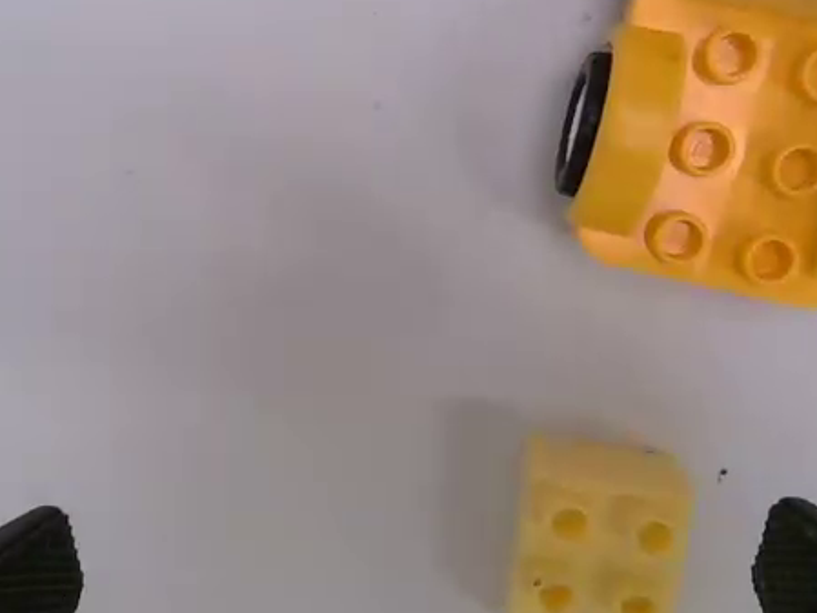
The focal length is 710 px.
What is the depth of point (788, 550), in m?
0.087
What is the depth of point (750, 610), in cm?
16.2
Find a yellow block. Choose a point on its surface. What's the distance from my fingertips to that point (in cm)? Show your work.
Where the fingertips would meet: pixel (419, 542), depth ≈ 9.5 cm
Yellow block: pixel (603, 548), depth ≈ 13.8 cm
Ahead = object depth - fingertip depth = 13.8 - 9.5 = 4.3 cm
Right of the fingertips ≈ 3.6 cm
Down from the fingertips ≈ 1.7 cm
Total distance = √(ahead² + right² + down²) = √(4.3² + 3.6² + 1.7²) = 5.9 cm
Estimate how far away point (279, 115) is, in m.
0.150
